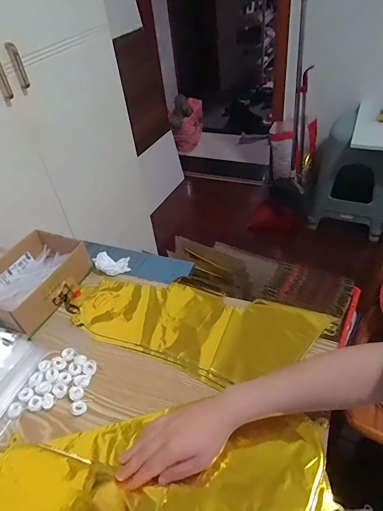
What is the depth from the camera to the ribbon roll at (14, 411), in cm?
49.5
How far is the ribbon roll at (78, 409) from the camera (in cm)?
48.8
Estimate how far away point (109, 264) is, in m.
0.684
